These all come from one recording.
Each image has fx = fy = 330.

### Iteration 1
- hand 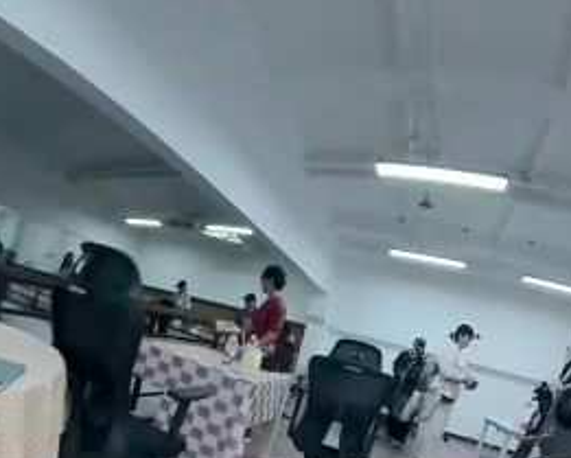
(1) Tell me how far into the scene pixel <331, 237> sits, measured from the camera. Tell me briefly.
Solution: Approximately 636 centimetres.
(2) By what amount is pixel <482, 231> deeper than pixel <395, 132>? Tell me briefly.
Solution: Something like 127 centimetres.
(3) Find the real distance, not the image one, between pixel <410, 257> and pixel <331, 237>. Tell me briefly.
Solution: Looks like 148 centimetres.

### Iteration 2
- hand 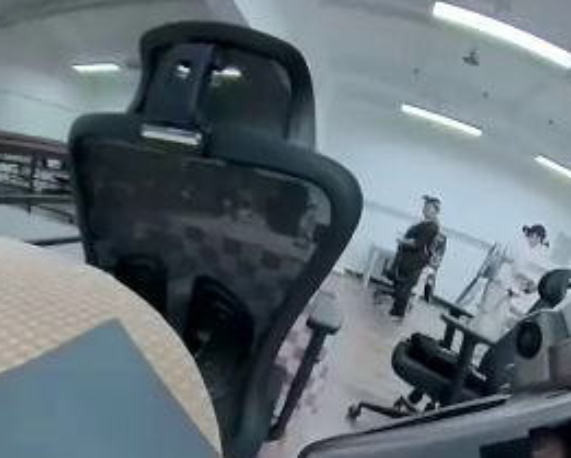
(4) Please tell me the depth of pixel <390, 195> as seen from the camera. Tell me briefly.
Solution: Roughly 569 centimetres from the viewpoint.
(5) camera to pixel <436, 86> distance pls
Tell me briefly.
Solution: Close to 499 centimetres.
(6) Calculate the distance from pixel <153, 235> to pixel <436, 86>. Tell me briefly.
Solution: Around 557 centimetres.
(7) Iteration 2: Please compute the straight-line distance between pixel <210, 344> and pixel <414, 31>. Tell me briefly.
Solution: My estimate is 447 centimetres.
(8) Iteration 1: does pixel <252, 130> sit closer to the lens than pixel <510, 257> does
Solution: yep
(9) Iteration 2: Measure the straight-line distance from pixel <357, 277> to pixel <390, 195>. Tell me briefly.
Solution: Around 148 centimetres.
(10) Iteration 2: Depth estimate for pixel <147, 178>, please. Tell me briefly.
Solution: The depth is 50 centimetres.
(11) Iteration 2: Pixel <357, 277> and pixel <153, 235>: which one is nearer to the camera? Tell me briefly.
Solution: That's pixel <153, 235>.
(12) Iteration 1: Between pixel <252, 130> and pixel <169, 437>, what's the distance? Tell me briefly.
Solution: Looks like 307 centimetres.
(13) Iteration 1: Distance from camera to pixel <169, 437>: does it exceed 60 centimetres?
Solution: yep
